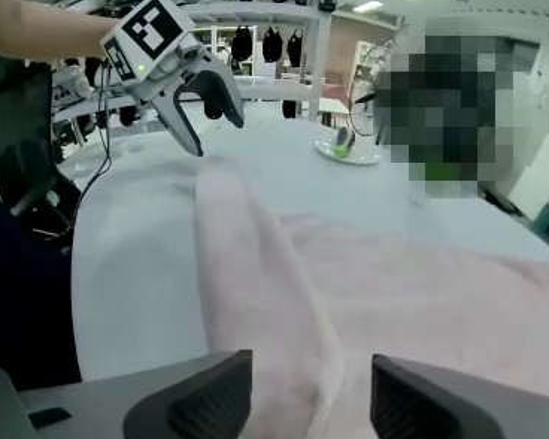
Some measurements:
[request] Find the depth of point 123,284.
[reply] Roughly 22 centimetres
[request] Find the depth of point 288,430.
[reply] Roughly 12 centimetres
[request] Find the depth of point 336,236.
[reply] Roughly 27 centimetres
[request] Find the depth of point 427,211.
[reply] Roughly 32 centimetres
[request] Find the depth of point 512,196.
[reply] Roughly 190 centimetres
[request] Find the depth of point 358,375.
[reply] Roughly 14 centimetres
